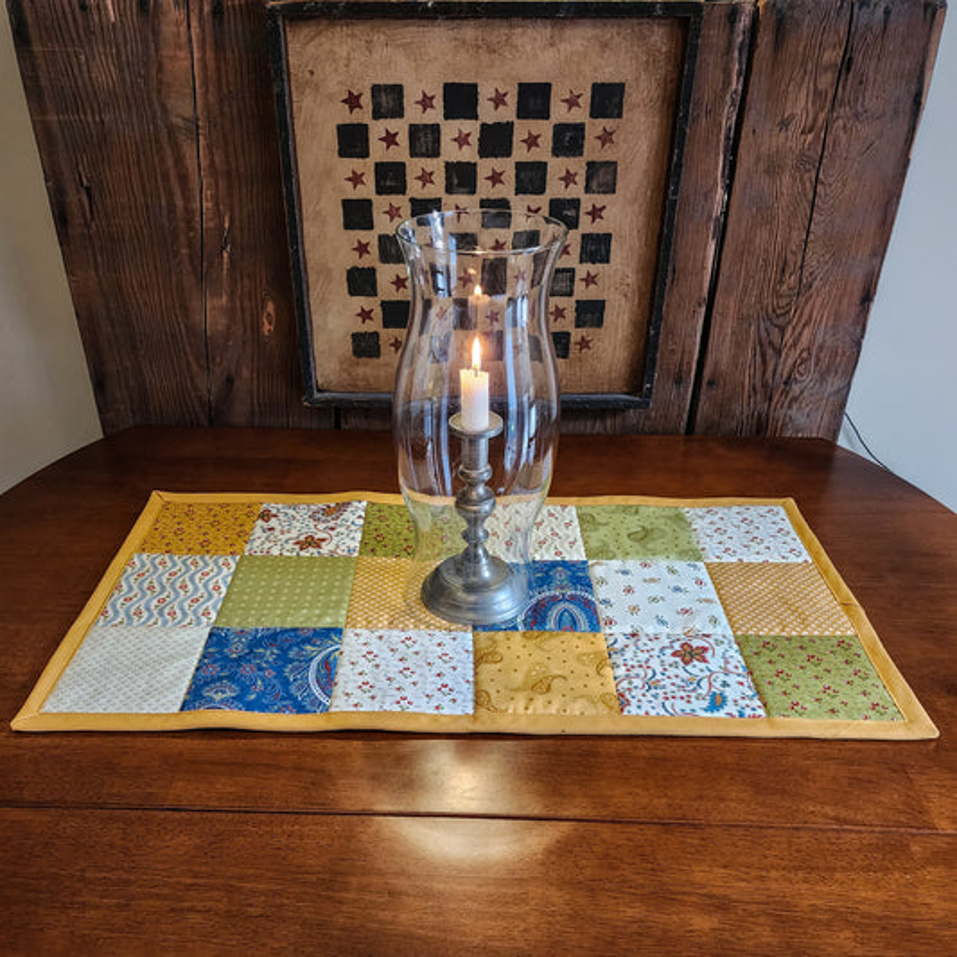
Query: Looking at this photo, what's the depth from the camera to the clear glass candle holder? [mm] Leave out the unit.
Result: 1072
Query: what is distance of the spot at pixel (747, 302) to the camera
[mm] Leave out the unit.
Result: 1445
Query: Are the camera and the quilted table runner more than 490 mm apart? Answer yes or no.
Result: yes
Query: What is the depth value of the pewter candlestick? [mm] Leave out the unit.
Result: 1173
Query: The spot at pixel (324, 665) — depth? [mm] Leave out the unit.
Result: 1102
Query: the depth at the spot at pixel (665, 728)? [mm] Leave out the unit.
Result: 1045
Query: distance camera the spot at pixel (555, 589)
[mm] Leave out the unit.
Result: 1193
